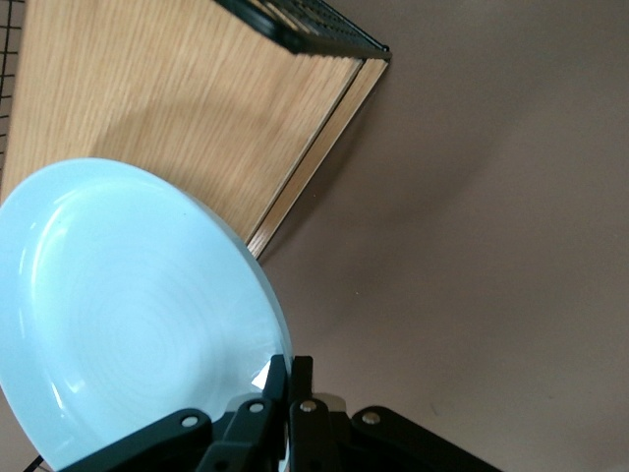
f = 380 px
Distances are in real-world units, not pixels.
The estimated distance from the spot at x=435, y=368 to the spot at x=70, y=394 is 332 mm.
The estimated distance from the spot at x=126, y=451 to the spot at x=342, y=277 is 302 mm.
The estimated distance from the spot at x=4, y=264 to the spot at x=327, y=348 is 316 mm.
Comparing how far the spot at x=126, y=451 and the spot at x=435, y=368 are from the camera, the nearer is the spot at x=126, y=451.
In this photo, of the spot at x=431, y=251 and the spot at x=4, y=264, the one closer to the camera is the spot at x=4, y=264.
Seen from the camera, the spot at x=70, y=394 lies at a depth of 215 mm.
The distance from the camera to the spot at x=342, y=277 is 389 mm.
